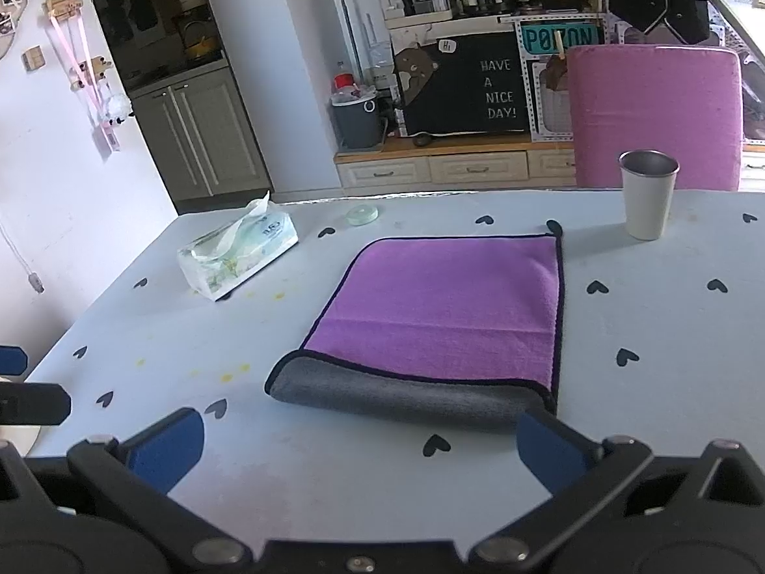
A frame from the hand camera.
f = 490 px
Please estimate the real-world length of the tissue pack, taking its longest visible dimension. (Unit: inches) Looks like 7.6 inches.
If you measured from the camera, would the metal cup or the tissue pack be closer? That's the metal cup.
Find the distance between the tissue pack seen at (x=232, y=252) and the metal cup seen at (x=648, y=173). (Unit: inches) Looks like 24.0 inches.
